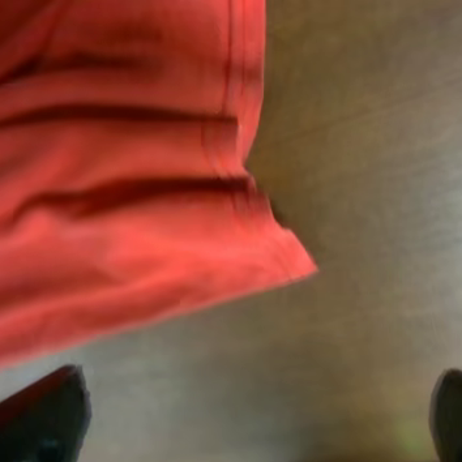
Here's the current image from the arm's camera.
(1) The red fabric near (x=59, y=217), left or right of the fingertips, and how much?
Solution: Left by 9.7 centimetres
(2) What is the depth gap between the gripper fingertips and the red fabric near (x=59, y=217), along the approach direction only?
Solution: ~11.5 centimetres
